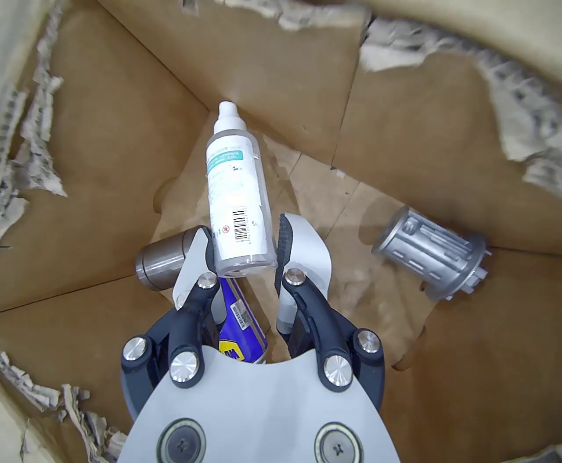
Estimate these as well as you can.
the point at (69, 162) distance from lens ... 0.14 m
the white bottle seen at (238, 188) camera range ... 0.12 m
distance from the white bottle seen at (238, 188) to the point at (282, 171) ... 0.10 m
z offset the point at (350, 204) from the point at (181, 295) ... 0.11 m
farther from camera (the blue can seen at (243, 326) vs the point at (282, 341)) ... the point at (282, 341)
